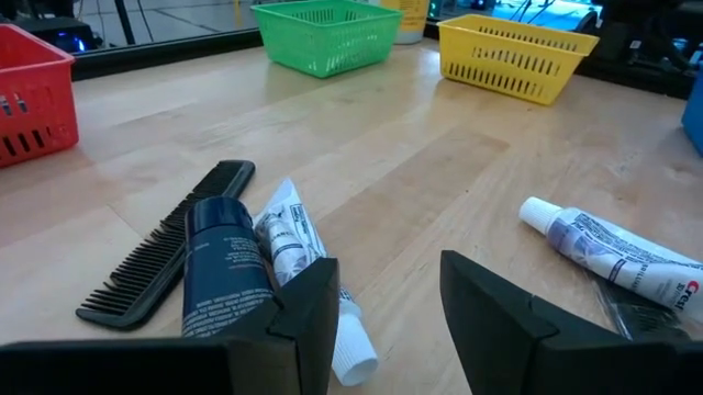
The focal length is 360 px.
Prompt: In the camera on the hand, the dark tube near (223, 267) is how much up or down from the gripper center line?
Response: down by 0.6 in

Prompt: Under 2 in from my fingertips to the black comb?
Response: no

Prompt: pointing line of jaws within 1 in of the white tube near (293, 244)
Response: no

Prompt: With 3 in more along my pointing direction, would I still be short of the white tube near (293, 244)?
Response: no

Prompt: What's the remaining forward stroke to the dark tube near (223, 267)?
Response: about 0.8 in

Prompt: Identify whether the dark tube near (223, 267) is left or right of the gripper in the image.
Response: left

